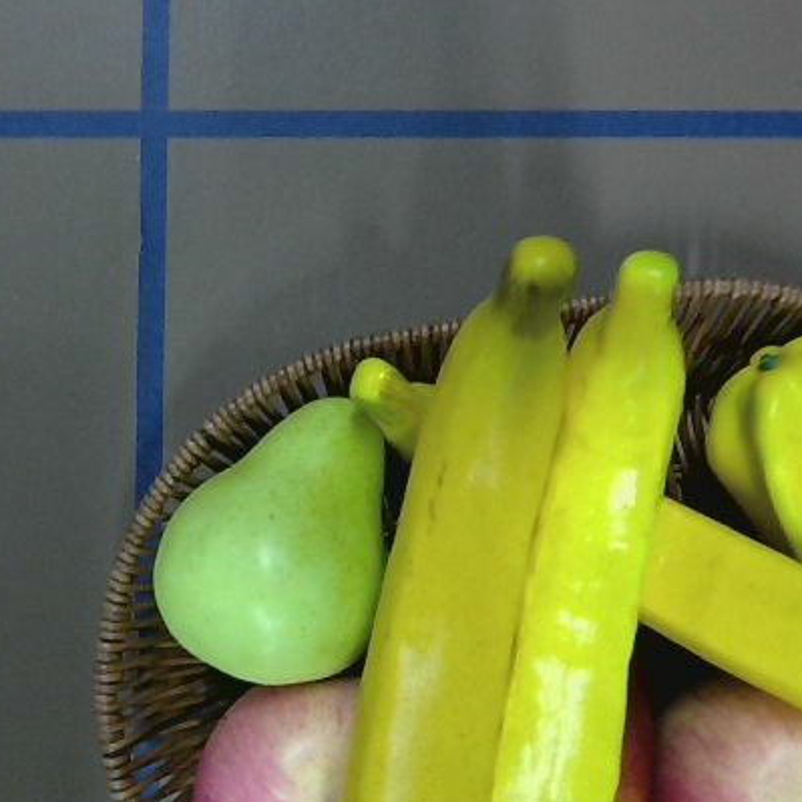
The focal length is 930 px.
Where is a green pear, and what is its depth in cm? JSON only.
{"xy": [272, 547], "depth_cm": 26.1}
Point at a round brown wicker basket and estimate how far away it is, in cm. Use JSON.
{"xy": [127, 670], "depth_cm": 30.9}
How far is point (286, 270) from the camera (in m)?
0.343
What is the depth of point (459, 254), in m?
0.343
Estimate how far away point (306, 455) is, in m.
0.281
